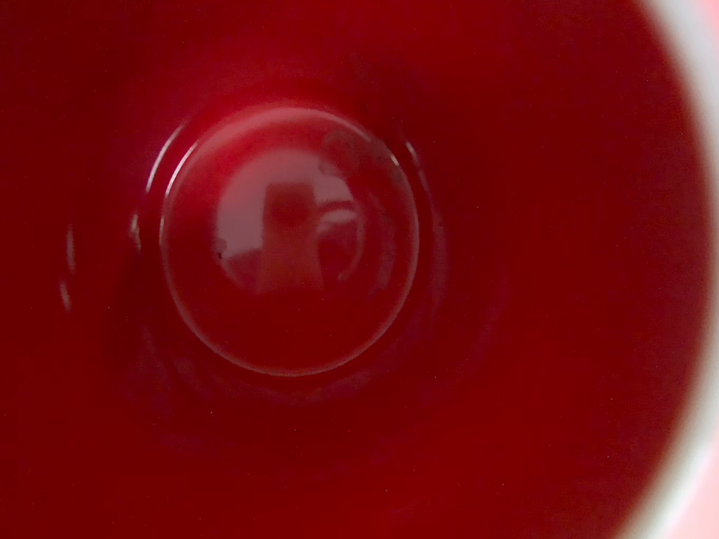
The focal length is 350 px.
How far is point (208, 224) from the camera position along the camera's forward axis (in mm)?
115

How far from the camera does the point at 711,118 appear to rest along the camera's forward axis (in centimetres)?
5.9

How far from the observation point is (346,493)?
79 millimetres

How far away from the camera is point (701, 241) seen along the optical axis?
5.4 cm

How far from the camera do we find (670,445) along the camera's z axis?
0.161 feet

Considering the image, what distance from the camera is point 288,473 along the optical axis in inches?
3.35

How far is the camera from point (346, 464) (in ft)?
0.292

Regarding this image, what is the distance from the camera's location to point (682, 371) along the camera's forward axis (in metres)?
0.052
